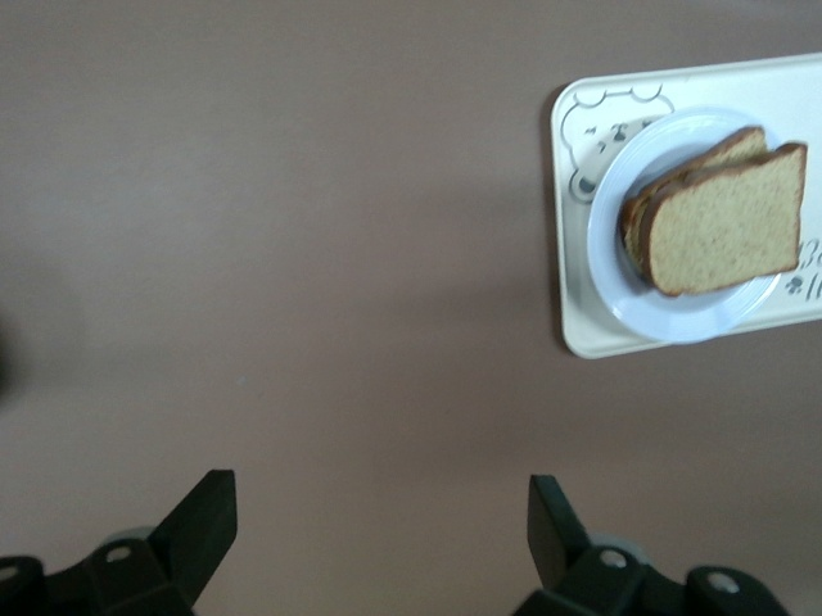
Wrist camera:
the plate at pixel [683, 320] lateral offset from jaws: right by 0.283 m
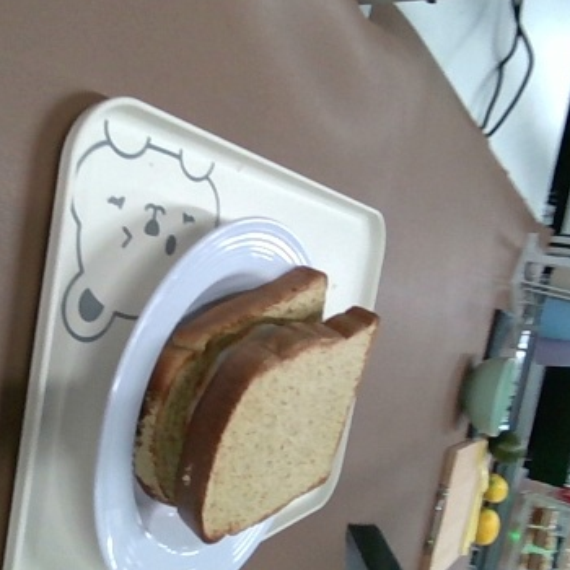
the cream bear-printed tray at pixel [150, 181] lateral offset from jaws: left by 0.015 m
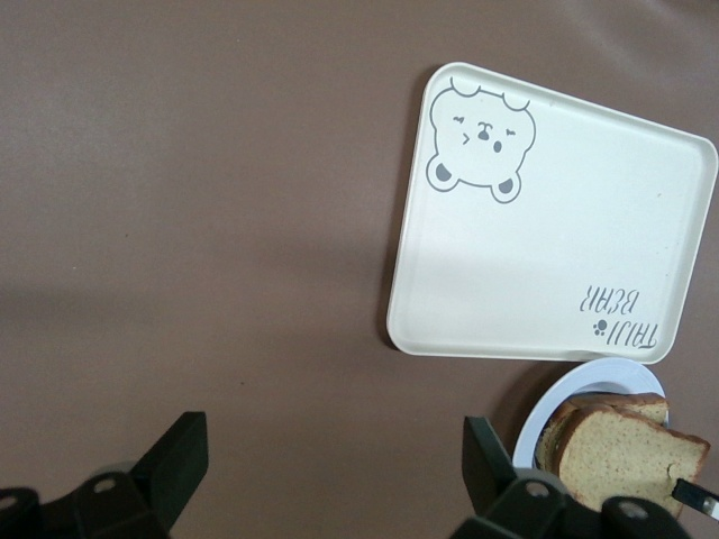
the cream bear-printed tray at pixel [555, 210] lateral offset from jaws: right by 0.207 m
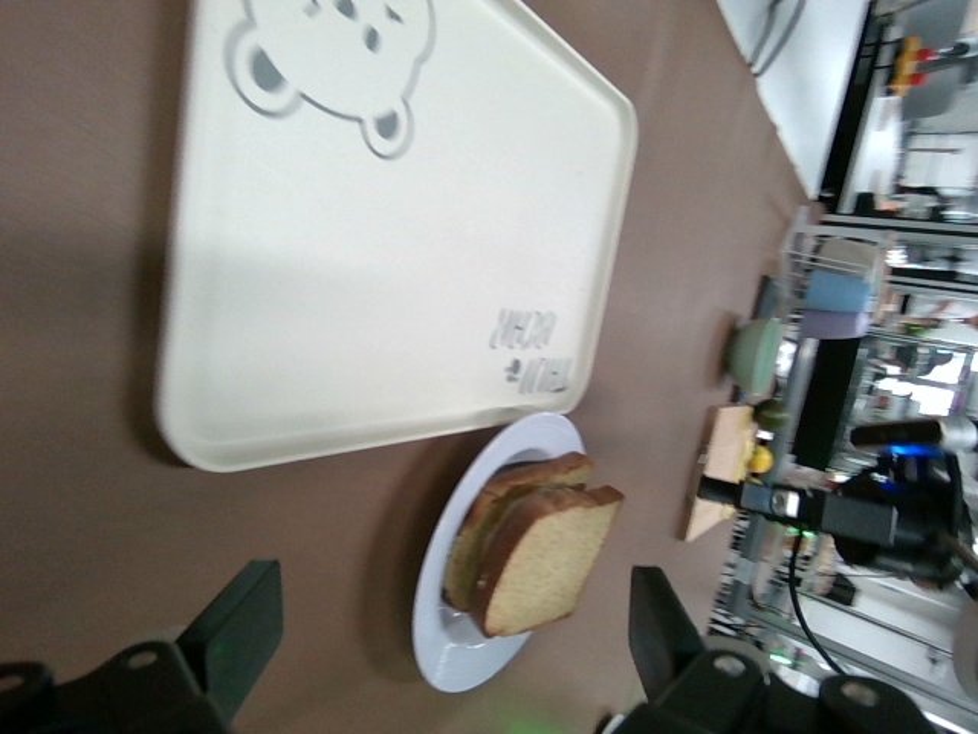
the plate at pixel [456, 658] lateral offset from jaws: left by 0.017 m
